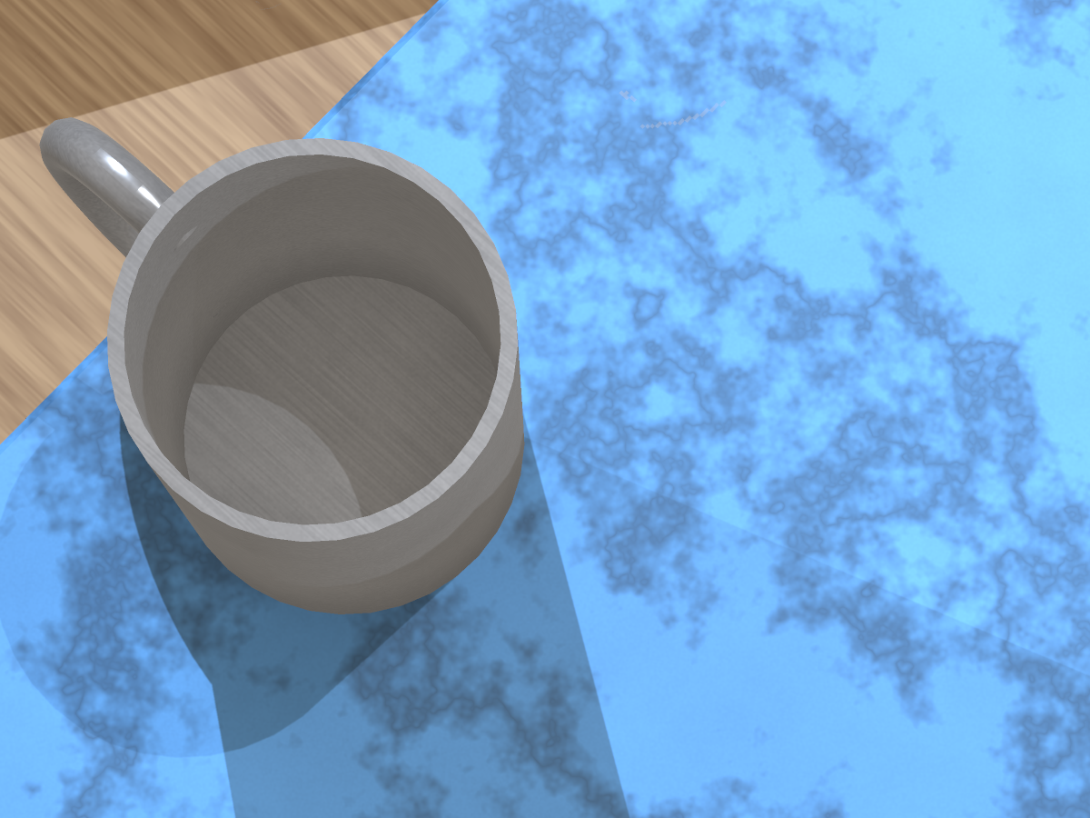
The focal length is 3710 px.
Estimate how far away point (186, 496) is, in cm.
65.1
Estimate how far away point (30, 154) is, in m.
1.739
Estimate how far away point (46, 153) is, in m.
0.692
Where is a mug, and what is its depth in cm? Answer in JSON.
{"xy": [311, 361], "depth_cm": 76.1}
